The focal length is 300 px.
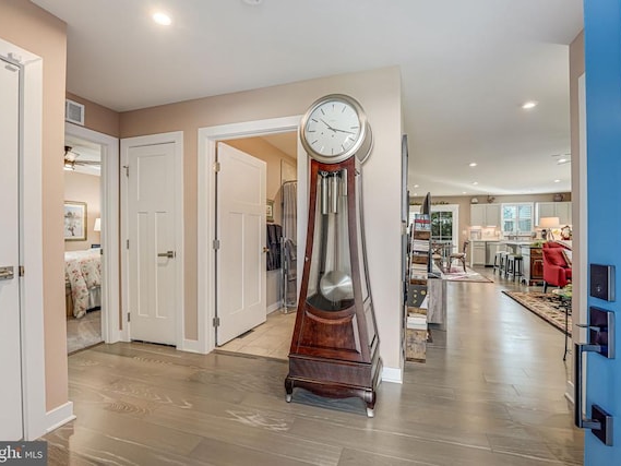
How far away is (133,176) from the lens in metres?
3.10

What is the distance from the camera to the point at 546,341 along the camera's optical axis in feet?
10.1

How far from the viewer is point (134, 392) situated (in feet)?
7.14

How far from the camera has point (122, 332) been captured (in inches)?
125

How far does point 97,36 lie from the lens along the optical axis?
1981 millimetres

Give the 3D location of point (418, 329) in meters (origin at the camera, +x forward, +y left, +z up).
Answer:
(2.65, -0.98, -0.86)

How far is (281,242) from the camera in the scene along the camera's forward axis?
4.37 meters

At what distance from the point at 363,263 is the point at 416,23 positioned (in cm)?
155

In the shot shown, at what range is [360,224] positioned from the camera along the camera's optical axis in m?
2.08

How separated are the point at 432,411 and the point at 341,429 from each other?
2.02ft

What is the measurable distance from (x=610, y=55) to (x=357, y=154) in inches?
59.3

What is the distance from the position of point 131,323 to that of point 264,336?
137 cm

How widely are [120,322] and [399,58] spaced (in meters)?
3.57

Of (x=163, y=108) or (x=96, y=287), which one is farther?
(x=96, y=287)

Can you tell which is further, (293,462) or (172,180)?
(172,180)

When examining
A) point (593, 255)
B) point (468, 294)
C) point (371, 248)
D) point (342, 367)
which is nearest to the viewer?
point (593, 255)

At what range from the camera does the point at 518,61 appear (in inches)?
86.9

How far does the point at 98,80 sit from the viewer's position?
2.52 meters

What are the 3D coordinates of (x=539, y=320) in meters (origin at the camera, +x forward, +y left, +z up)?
(3.79, -2.99, -1.14)

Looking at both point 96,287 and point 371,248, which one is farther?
point 96,287

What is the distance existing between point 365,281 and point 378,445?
97 centimetres

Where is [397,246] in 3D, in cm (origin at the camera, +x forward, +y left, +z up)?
(221, -66, -10)

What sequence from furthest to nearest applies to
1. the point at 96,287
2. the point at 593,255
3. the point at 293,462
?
the point at 96,287, the point at 293,462, the point at 593,255
